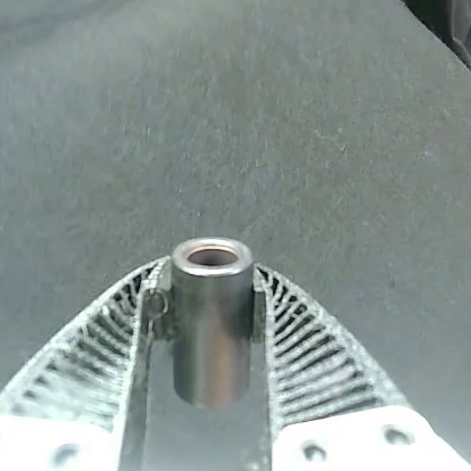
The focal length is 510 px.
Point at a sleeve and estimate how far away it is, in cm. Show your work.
Location: (212, 340)
Edge pixels: (204, 407), (210, 238)
Apparent size = √((210 − 204)² + (407 − 238)²) = 169 px
Physical size ≈ 4.1 cm
Depth = focal length × physical size / apparent size = 510 × 4.1 / 169 = 12.4 cm
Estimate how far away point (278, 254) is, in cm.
25.3
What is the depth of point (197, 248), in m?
0.125
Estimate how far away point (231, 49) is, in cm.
31.7
